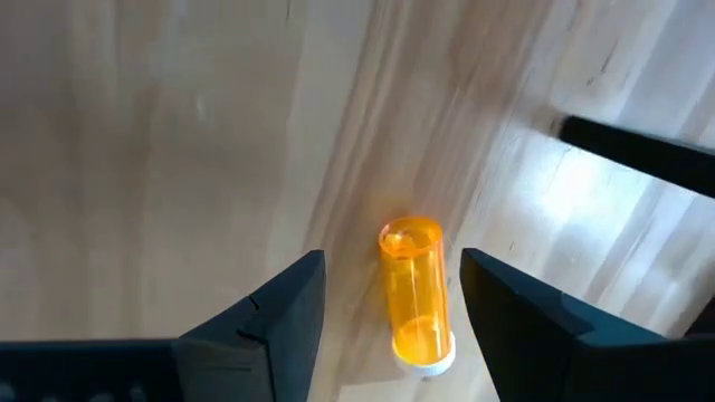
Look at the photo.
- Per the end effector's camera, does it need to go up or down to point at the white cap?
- down
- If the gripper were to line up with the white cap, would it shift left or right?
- right
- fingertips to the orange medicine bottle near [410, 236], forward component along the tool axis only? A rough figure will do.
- 1in
